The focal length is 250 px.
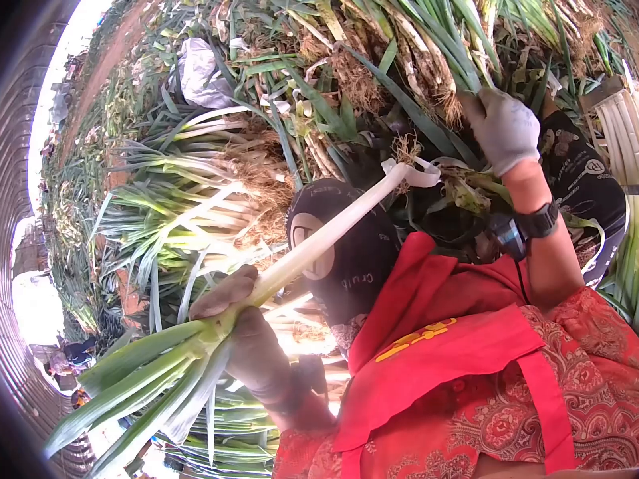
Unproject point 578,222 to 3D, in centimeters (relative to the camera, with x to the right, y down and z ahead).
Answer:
(43.7, -2.8, 23.7)

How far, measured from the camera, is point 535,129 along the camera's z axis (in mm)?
182

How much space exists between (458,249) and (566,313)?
1.025 feet

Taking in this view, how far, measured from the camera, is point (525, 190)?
0.654 ft

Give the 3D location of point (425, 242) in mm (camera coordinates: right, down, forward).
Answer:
(160, 6, 349)

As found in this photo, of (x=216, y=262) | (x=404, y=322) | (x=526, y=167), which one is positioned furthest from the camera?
(x=216, y=262)

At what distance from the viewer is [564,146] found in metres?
0.300

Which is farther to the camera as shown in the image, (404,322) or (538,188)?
(404,322)

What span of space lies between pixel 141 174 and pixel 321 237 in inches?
32.89

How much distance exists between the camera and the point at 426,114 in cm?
44.3

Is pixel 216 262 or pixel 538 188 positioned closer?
pixel 538 188

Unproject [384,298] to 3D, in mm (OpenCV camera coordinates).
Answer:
(87, 81, 320)

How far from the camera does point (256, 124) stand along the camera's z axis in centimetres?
72.4

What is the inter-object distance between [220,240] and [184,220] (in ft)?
0.450

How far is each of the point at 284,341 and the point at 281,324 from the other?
0.054 metres

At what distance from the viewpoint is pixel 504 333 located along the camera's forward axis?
0.178m

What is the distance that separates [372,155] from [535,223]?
0.450 metres

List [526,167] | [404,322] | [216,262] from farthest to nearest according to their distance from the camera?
[216,262]
[404,322]
[526,167]

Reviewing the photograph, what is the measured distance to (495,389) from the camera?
14.8cm

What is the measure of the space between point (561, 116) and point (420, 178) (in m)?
0.514

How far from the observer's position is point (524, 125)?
180 mm

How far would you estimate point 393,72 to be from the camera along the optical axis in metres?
0.459
